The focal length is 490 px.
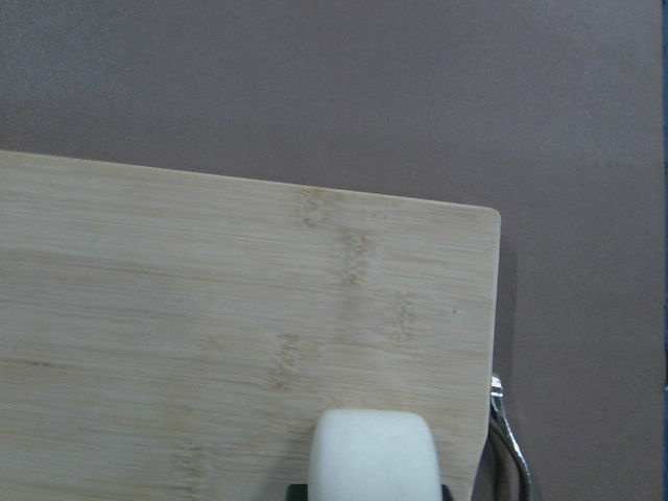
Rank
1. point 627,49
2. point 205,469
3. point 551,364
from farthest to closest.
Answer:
point 627,49
point 551,364
point 205,469

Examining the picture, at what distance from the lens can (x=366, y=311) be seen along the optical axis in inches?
6.69

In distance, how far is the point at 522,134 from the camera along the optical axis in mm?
199

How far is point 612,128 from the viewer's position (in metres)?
0.201

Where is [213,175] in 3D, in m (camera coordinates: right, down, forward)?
(-0.044, -0.028, 0.177)

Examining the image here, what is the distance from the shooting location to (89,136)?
19.3cm

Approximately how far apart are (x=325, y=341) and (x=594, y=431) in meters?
0.107

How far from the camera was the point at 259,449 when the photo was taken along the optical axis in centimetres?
16.3

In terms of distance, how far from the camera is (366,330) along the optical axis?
16.9cm

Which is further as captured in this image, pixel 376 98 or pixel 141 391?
pixel 376 98

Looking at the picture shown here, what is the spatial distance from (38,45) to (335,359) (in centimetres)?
17.6

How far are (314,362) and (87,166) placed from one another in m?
0.109

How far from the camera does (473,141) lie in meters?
0.198

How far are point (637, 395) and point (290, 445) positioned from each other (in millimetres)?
132

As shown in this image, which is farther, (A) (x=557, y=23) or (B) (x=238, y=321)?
(A) (x=557, y=23)

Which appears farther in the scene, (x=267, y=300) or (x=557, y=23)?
(x=557, y=23)

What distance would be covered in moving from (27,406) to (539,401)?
0.181 meters

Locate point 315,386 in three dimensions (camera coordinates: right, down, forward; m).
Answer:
(-0.006, 0.046, 0.166)

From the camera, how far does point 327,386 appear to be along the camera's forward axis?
0.166 m

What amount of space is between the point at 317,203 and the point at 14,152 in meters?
0.113

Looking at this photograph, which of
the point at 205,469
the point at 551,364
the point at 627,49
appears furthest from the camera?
the point at 627,49

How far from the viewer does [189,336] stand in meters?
0.168

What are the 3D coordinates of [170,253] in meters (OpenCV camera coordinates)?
(-0.058, 0.000, 0.172)
